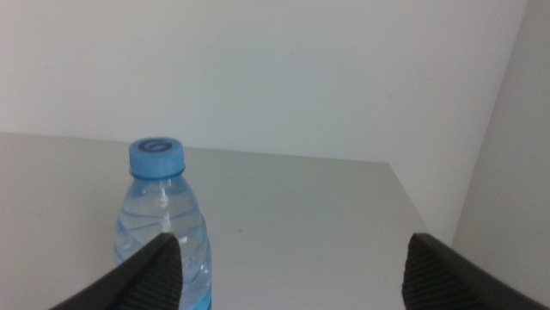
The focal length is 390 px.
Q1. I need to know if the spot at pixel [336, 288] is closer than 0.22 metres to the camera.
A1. no

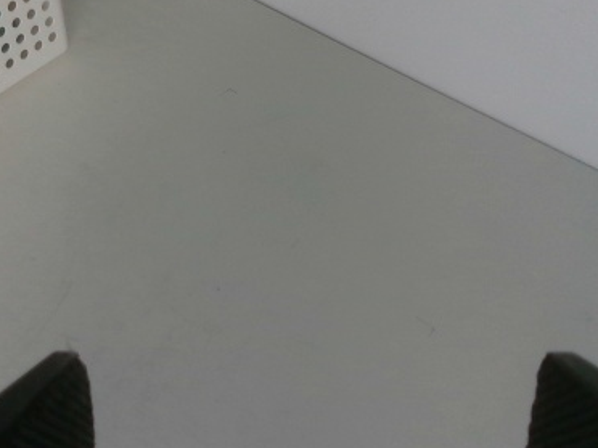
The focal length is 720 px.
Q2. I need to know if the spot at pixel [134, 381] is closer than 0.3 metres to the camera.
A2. no

